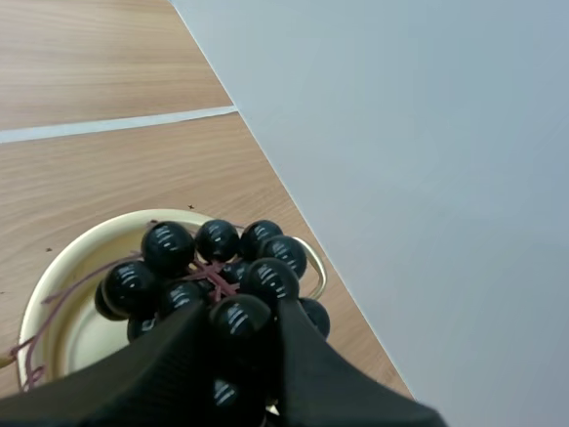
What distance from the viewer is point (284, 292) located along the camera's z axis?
0.123 meters

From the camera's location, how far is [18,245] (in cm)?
26.7

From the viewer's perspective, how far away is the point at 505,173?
10.10 inches

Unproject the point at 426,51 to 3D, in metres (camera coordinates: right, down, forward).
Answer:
(0.103, -0.118, 0.274)

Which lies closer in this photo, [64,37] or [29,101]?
[29,101]

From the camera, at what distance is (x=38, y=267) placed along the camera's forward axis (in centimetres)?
26.7

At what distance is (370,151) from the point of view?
33.2 centimetres

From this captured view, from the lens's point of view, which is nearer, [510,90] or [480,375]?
[510,90]

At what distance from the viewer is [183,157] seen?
1.243ft

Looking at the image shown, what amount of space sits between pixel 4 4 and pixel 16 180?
8.02 inches

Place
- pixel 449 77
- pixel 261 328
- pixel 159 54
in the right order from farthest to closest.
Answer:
1. pixel 159 54
2. pixel 449 77
3. pixel 261 328

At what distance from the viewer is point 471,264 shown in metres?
0.291

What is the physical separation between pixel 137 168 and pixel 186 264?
23.4 cm

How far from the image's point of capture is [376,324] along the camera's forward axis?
38.0cm

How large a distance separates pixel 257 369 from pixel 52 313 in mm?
149

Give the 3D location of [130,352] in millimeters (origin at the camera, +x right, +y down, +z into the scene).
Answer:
(-33, 30, 81)

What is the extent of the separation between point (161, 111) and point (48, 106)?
0.102 meters

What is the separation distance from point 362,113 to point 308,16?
4.11 inches

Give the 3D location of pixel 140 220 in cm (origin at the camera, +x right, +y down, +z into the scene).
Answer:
(-9.4, 0.4, 24.6)

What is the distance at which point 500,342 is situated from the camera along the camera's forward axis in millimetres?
290

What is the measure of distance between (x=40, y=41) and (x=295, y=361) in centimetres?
42.2

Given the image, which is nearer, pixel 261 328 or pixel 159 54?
pixel 261 328

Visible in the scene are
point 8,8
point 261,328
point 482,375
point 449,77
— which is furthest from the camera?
point 8,8
